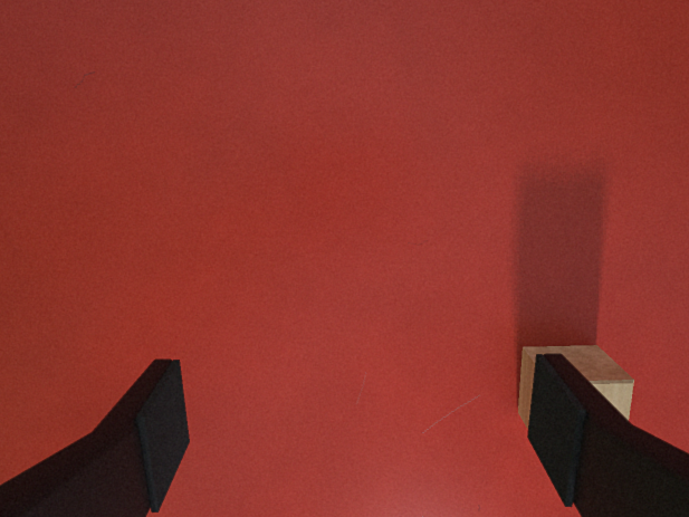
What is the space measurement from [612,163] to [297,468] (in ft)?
0.651

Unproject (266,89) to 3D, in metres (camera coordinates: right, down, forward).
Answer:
(-0.031, -0.067, 0.206)

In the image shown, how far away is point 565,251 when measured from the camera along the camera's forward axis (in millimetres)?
224

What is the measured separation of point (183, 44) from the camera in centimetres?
20.2

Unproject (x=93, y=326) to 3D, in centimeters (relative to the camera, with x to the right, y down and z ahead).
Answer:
(-11.3, 3.1, 23.4)

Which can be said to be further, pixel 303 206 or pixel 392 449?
pixel 392 449

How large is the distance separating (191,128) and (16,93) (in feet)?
0.231

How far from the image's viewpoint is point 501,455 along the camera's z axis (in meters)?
0.251

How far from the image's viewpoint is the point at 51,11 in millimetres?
199

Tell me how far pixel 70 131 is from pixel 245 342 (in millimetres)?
114

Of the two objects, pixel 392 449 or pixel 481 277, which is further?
pixel 392 449

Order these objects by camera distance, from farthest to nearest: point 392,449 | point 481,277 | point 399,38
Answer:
point 392,449
point 481,277
point 399,38

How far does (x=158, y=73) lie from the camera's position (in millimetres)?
205

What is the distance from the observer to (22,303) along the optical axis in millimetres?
231

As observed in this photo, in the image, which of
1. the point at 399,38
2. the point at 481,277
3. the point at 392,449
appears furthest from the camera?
the point at 392,449

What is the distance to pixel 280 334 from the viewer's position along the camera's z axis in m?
0.235

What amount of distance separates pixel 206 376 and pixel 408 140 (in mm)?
140

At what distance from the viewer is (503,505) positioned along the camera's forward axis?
0.259 meters

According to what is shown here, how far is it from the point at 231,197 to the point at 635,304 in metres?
0.183

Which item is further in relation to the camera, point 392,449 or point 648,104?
point 392,449

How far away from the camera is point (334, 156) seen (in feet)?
0.700

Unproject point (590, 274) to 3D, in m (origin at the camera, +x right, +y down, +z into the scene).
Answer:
(0.107, 0.007, 0.226)

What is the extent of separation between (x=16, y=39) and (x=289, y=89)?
107 millimetres
